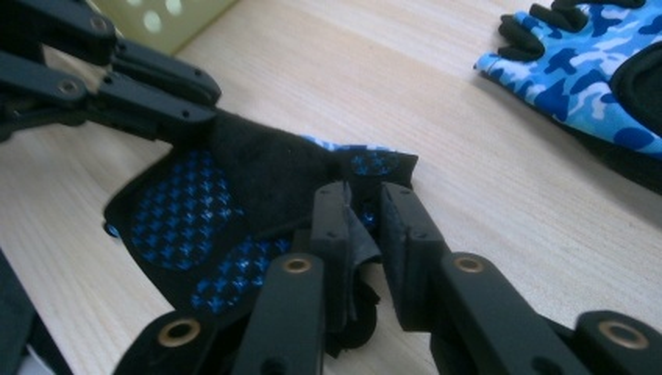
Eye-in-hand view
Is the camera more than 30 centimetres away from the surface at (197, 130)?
No.

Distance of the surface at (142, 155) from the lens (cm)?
16.3 centimetres.

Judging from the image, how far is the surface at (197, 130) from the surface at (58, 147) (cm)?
9.4 centimetres.

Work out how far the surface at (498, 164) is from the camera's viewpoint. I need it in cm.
13.2 centimetres.

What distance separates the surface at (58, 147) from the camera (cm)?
17.4 centimetres.

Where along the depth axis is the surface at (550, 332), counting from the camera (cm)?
5.0 centimetres.

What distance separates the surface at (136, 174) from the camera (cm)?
15.8 centimetres.

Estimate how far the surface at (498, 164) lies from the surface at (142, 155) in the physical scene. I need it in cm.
15.9 centimetres.

